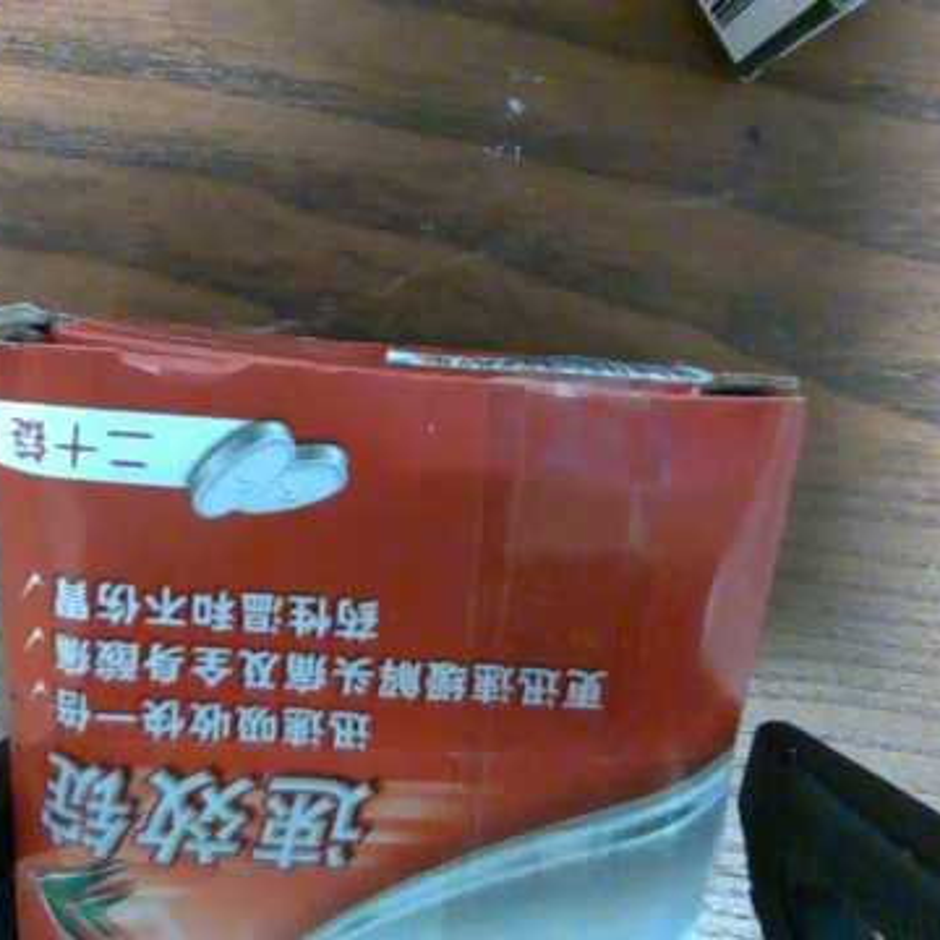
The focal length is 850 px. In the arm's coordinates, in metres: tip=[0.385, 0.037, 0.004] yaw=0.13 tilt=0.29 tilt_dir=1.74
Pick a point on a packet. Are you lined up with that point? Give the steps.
Packet: pixel (387, 562)
Where the gripper would land: (379, 771)
Error right in the picture ≈ 0.001 m
Error up in the picture ≈ 0.030 m
Picture right, in the arm's axes = (cos(yaw), sin(yaw)) = (cos(0.13), sin(0.13)) = (0.992, 0.130)
Picture up, in the arm's axes = (-sin(yaw), cos(yaw)) = (-0.130, 0.992)
Move = error right * picture right + error up * picture up = 0.001 * (0.992, 0.130) + 0.030 * (-0.130, 0.992) = (-0.003, 0.030) m
New position = tip + move = (0.385, 0.037) + (-0.003, 0.030) = (0.382, 0.067) m
Distance to move = sqrt((-0.003)^2 + 0.030^2) = 0.030 m
Lined up (within 0.02 m)? 0.030 >= 0.02, so no
